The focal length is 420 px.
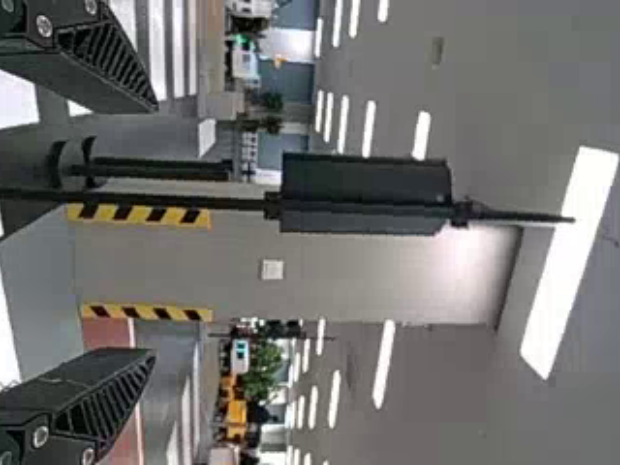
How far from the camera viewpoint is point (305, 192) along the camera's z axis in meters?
1.67

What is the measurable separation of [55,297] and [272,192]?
1.44 meters

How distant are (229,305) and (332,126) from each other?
7.24 m

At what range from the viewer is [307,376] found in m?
8.93

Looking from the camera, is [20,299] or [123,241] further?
[123,241]

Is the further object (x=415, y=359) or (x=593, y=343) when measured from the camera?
(x=415, y=359)

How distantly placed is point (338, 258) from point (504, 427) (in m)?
1.51

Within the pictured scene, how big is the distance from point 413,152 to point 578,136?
2.45 metres

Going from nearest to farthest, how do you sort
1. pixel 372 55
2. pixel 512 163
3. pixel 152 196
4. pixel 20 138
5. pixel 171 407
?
pixel 152 196 < pixel 20 138 < pixel 512 163 < pixel 171 407 < pixel 372 55

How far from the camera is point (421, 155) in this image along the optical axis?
4.35 meters

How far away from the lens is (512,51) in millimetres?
2809

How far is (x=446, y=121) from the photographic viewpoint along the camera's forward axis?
381.6 cm

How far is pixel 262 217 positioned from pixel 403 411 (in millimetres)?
2998

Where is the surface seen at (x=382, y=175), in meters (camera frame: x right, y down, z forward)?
(0.299, -0.236, 1.730)

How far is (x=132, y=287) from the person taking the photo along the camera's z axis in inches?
98.16

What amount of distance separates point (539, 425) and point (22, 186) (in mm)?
2925

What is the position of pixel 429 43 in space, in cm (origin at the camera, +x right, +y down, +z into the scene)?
(123.3, -195.9, 431.4)

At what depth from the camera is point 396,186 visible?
1731 millimetres

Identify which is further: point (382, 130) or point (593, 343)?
point (382, 130)

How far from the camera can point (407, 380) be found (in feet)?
14.06

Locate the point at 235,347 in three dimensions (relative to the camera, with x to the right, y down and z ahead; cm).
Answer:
(-158.5, 245.6, 892.3)

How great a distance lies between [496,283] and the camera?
2.70 meters

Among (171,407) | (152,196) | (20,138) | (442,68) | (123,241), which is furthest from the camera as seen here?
(171,407)
